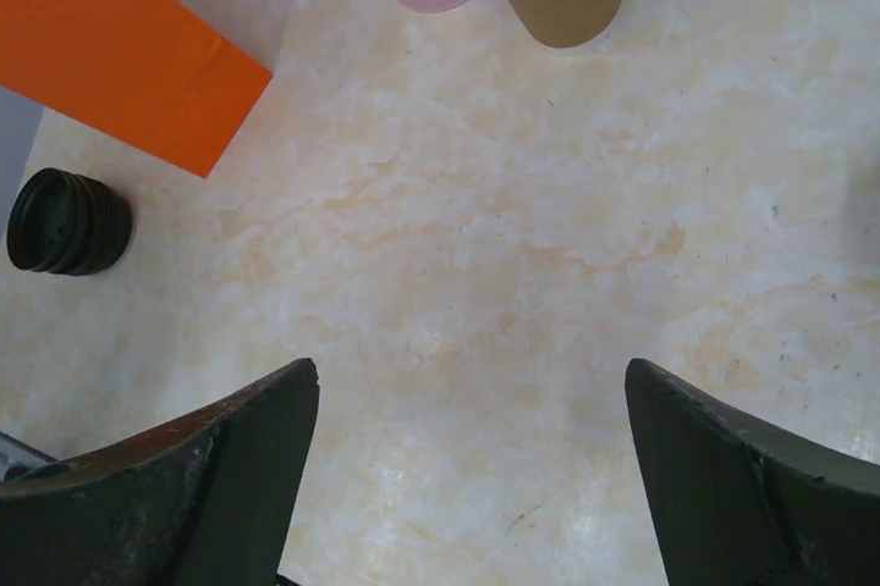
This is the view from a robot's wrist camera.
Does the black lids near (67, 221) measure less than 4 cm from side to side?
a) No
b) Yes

a

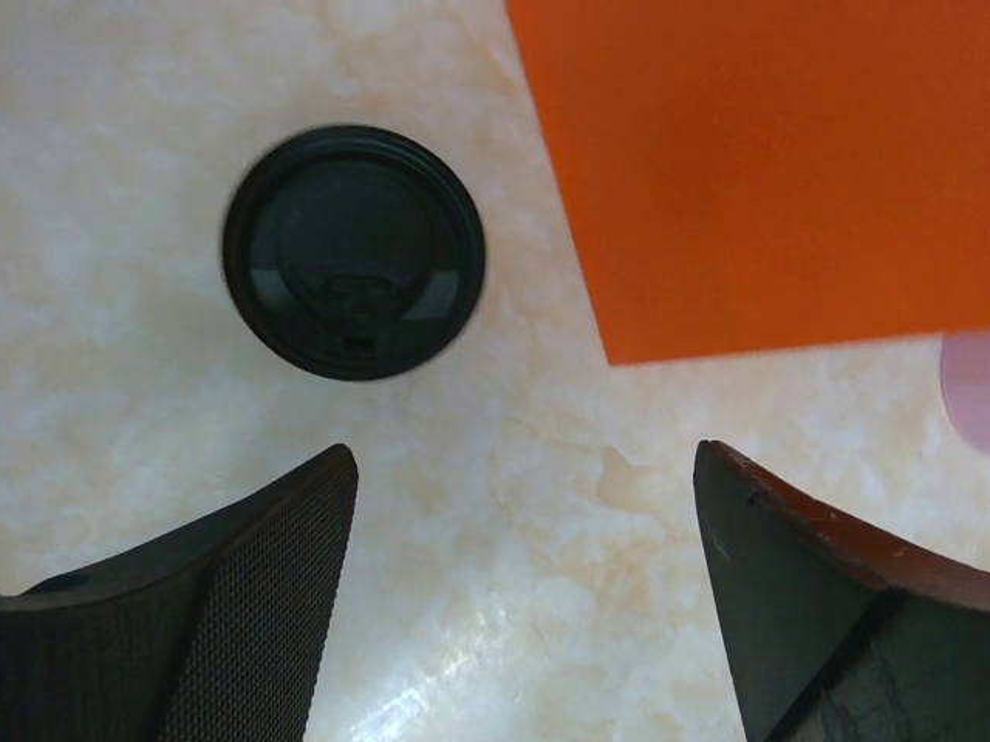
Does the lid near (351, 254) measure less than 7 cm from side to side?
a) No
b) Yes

a

